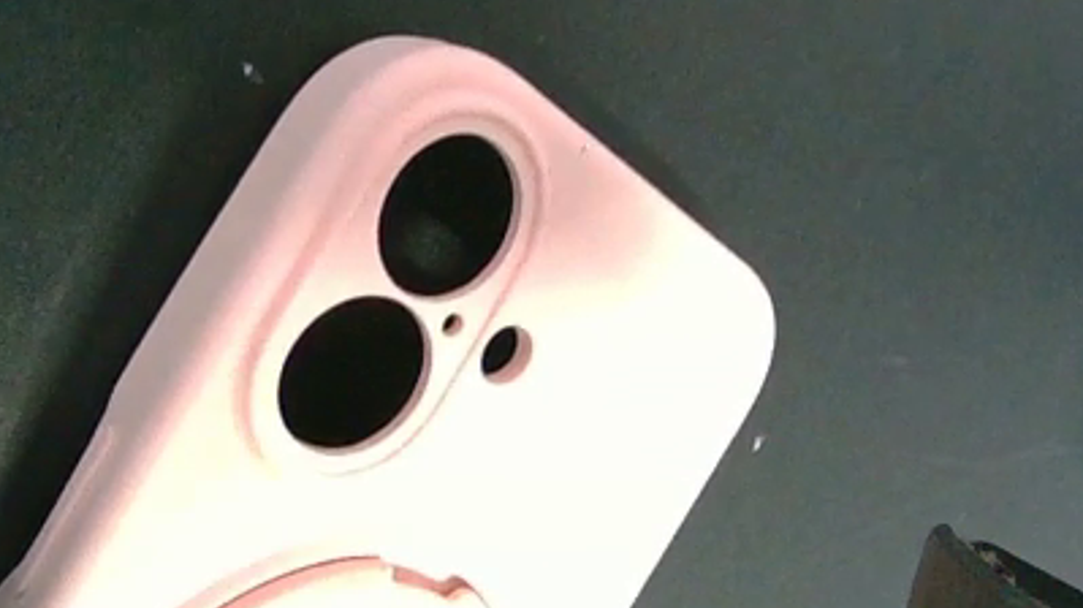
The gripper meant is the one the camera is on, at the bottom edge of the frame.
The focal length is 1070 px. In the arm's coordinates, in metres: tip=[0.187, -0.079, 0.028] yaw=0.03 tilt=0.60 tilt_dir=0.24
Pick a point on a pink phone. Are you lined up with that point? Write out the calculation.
Pink phone: pixel (441, 384)
Where the gripper would land, going straight down: (331, 508)
Gap right in the picture ≈ 0.013 m
Gap up in the picture ≈ 0.011 m
Picture right, in the arm's axes = (cos(yaw), sin(yaw)) = (cos(0.03), sin(0.03)) = (1.000, 0.030)
Picture up, in the arm's axes = (-sin(yaw), cos(yaw)) = (-0.030, 1.000)
Move = gap right * picture right + gap up * picture up = 0.013 * (1.000, 0.030) + 0.011 * (-0.030, 1.000) = (0.013, 0.011) m
Goal = tip + move = (0.187, -0.079) + (0.013, 0.011) = (0.200, -0.068) m
Length of the move = sqrt(0.013^2 + 0.011^2) = 0.017 m
Lined up (within 0.02 m)? 0.017 < 0.02, so yes
